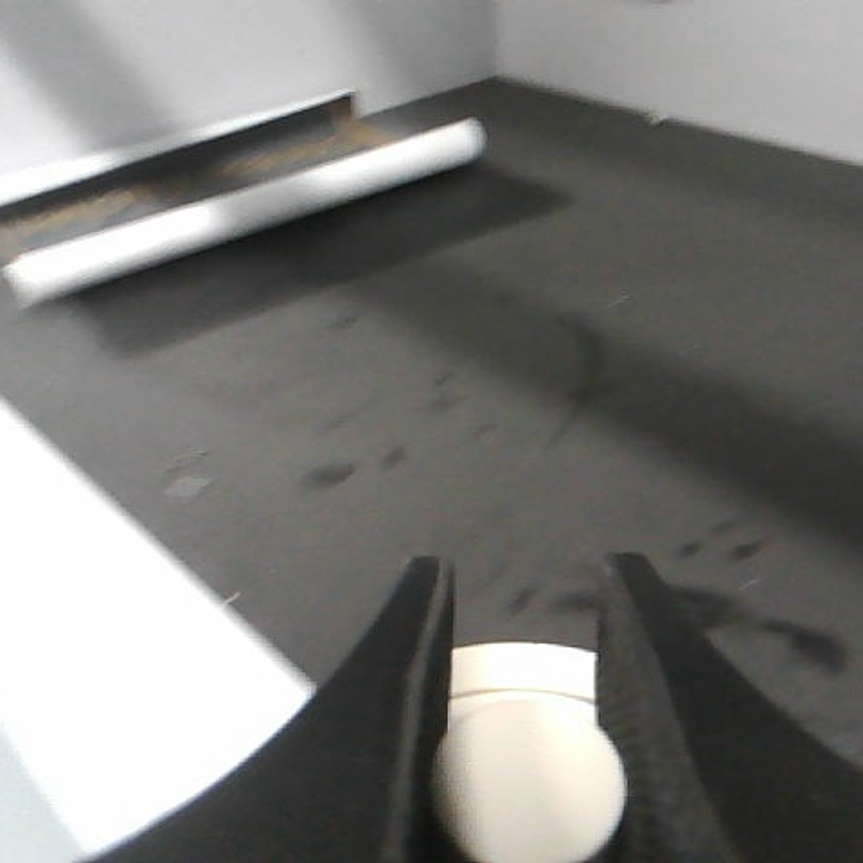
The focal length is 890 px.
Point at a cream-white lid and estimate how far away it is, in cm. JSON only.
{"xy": [527, 775], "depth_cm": 8.6}
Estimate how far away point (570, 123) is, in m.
1.039
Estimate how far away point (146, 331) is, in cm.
60.9
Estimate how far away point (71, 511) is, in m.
0.444
